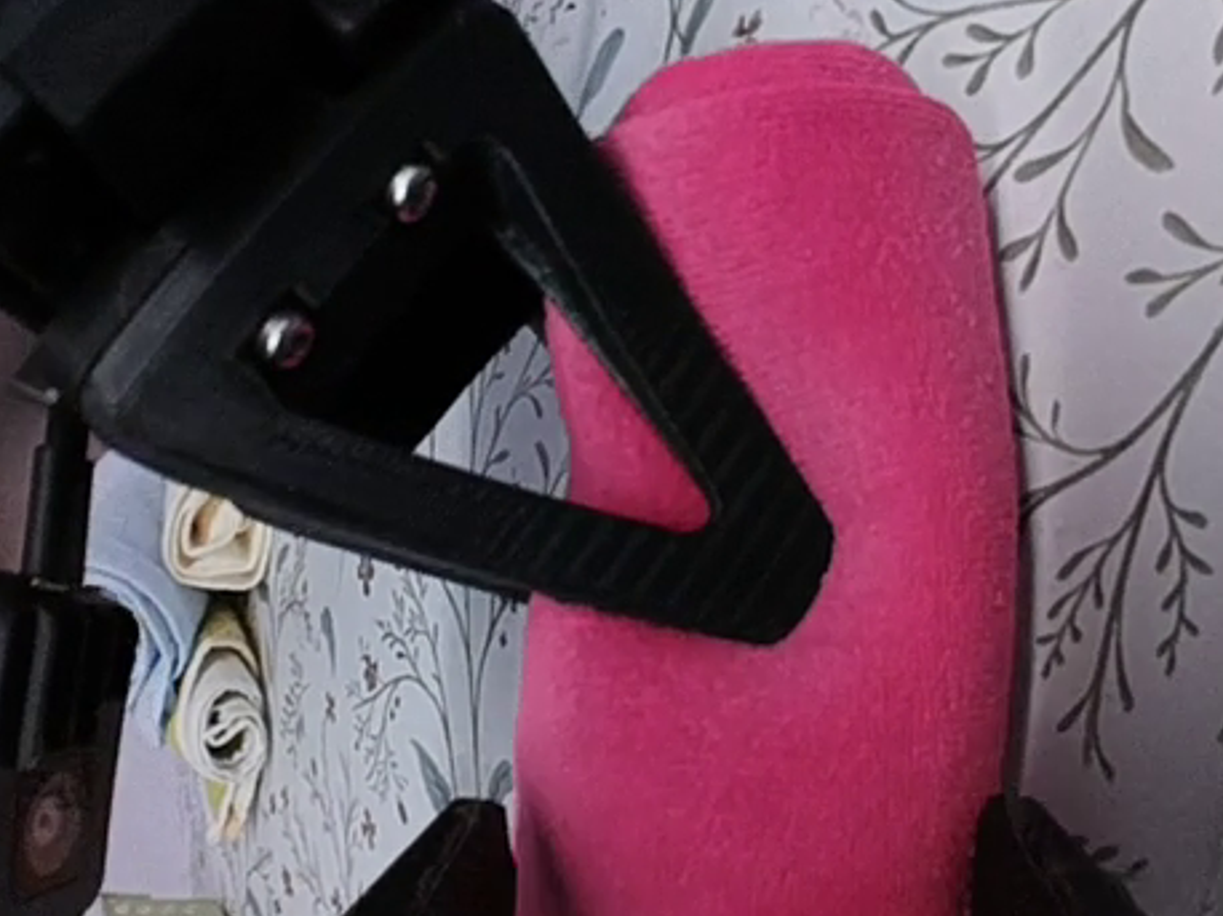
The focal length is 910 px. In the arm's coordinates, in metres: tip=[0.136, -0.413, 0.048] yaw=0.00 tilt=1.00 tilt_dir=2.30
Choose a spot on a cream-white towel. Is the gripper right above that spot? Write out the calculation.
Cream-white towel: at (217, 551)
Going straight down, the gripper lands at: (742, 845)
Error right in the picture ≈ -0.382 m
Error up in the picture ≈ 0.040 m
Picture right, in the arm's axes = (cos(yaw), sin(yaw)) = (cos(0.00), sin(0.00)) = (1.000, 0.000)
Picture up, in the arm's axes = (-sin(yaw), cos(yaw)) = (0.000, 1.000)
Move = error right * picture right + error up * picture up = -0.382 * (1.000, 0.000) + 0.040 * (0.000, 1.000) = (-0.382, 0.040) m
New position = tip + move = (0.136, -0.413) + (-0.382, 0.040) = (-0.246, -0.373) m
Length of the move = sqrt((-0.382)^2 + 0.040^2) = 0.384 m
Lined up (within 0.02 m)? 0.384 >= 0.02, so no
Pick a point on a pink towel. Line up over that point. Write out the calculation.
Pink towel: at (743, 818)
Going straight down, the gripper lands at: (742, 845)
Error right in the picture ≈ 0.000 m
Error up in the picture ≈ 0.003 m
Picture right, in the arm's axes = (cos(yaw), sin(yaw)) = (cos(0.00), sin(0.00)) = (1.000, 0.000)
Picture up, in the arm's axes = (-sin(yaw), cos(yaw)) = (0.000, 1.000)
Move = error right * picture right + error up * picture up = 0.000 * (1.000, 0.000) + 0.003 * (0.000, 1.000) = (0.000, 0.003) m
New position = tip + move = (0.136, -0.413) + (0.000, 0.003) = (0.136, -0.410) m
Length of the move = sqrt(0.000^2 + 0.003^2) = 0.003 m
Lined up already (within 0.02 m)? 0.003 < 0.02, so yes
